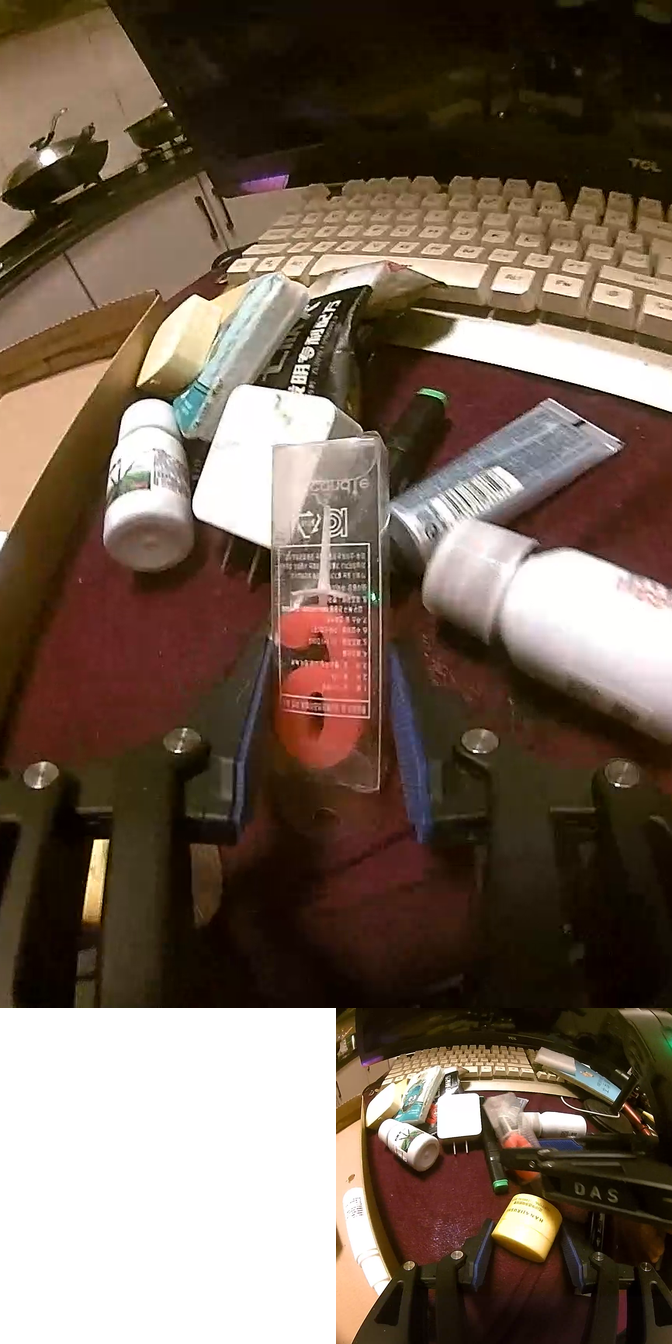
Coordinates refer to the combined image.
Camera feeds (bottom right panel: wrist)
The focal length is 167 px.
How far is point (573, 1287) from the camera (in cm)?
11.3
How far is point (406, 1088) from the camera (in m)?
0.146
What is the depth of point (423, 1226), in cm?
11.3
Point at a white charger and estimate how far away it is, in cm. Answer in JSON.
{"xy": [459, 1116], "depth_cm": 14.5}
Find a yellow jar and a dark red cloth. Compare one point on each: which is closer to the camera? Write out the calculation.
Yellow jar: pixel (528, 1229), depth ≈ 9.6 cm
Dark red cloth: pixel (426, 1203), depth ≈ 12.3 cm
Comparison: 9.6 < 12.3
Closer: yellow jar
